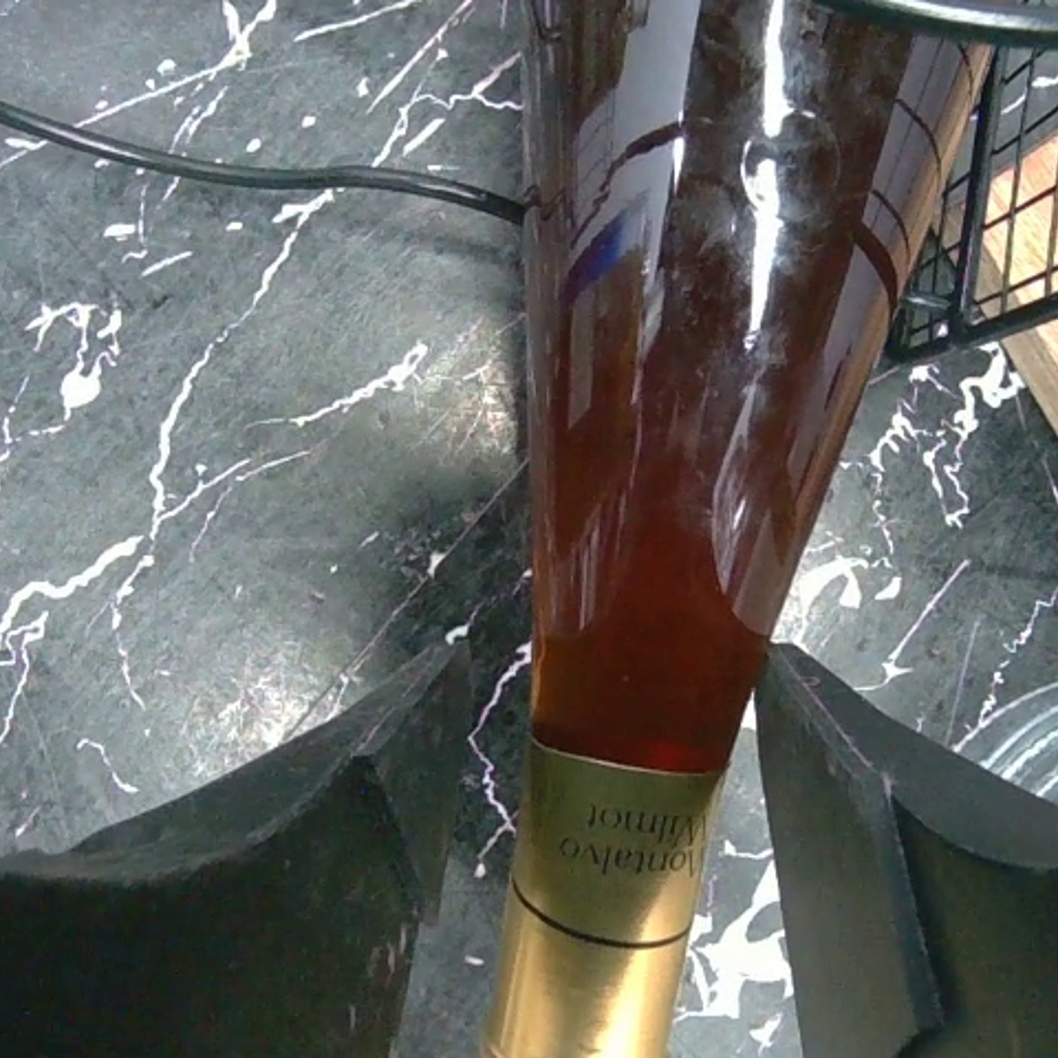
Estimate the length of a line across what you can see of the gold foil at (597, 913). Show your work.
Actual span: about 2.6 cm
Opposite edges: (509, 898), (689, 930)
Apparent span = sqrt((689 - 509)^2 + (930 - 898)^2) = 183 px
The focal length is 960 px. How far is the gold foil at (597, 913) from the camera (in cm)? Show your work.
Depth = focal length * actual span / apparent span = 960 * 2.6 / 183 = 13.6 cm
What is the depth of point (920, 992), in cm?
7.0
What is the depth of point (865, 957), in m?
0.086
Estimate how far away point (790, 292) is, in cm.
12.0
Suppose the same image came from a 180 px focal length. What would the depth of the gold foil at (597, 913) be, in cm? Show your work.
Depth = focal length * actual span / apparent span = 180 * 2.6 / 183 = 2.6 cm
